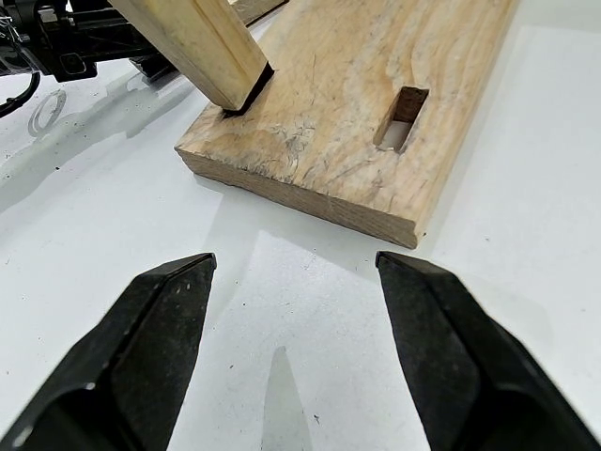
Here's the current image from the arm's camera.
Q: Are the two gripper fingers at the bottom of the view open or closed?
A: Open
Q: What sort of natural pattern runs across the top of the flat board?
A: Wood grain
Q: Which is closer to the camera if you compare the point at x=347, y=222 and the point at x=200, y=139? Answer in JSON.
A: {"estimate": "point at x=347, y=222"}
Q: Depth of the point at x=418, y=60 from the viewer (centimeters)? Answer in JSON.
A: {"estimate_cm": 14.3}
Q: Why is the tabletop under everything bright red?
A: It's not red; it's white.
